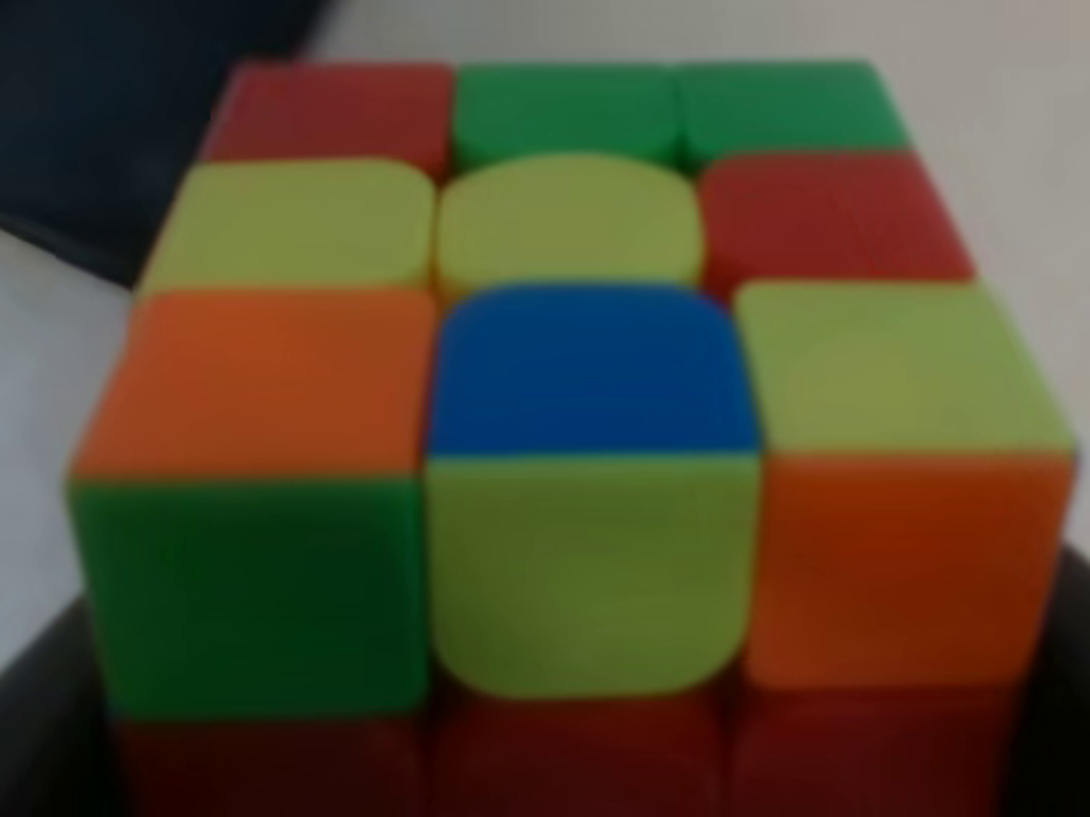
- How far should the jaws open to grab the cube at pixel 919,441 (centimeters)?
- 1.8 cm
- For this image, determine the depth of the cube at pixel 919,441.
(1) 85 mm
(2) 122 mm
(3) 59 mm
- 1
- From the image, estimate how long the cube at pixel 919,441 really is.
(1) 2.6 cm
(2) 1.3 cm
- 1
